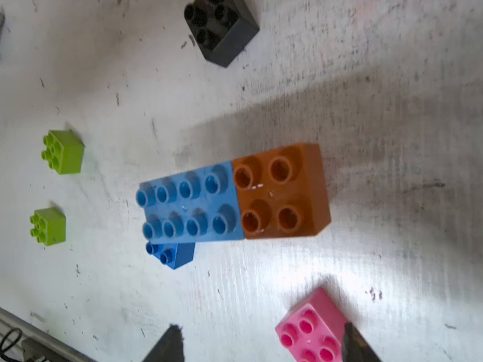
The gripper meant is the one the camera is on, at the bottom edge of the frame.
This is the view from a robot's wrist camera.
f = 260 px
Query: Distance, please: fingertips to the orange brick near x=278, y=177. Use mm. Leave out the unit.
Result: 56
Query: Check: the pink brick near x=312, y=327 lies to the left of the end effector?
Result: no
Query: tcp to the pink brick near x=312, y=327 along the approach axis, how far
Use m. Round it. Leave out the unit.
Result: 0.03
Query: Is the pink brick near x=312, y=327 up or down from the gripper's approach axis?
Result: down
